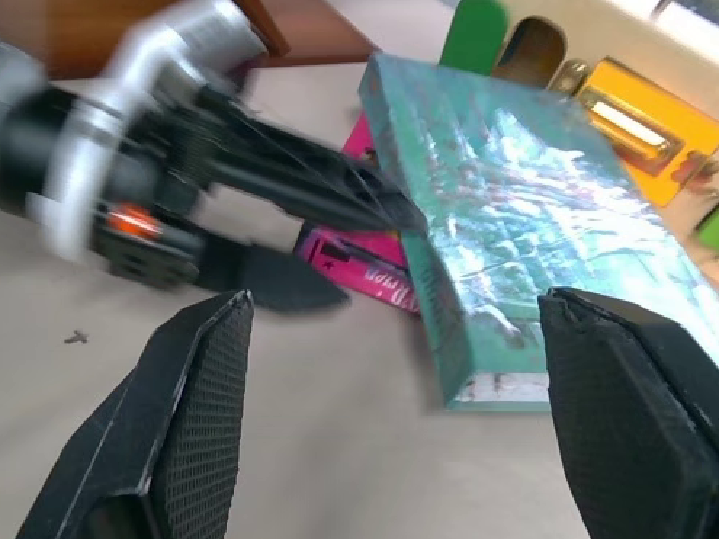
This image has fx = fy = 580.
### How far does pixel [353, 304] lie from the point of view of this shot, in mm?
294 millimeters

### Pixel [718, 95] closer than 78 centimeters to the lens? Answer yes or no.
Yes

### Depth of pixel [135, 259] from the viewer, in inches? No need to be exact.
8 inches

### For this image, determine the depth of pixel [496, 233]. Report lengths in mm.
276 millimeters

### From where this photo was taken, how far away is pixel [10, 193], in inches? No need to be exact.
8 inches

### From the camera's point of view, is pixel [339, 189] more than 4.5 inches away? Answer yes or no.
Yes

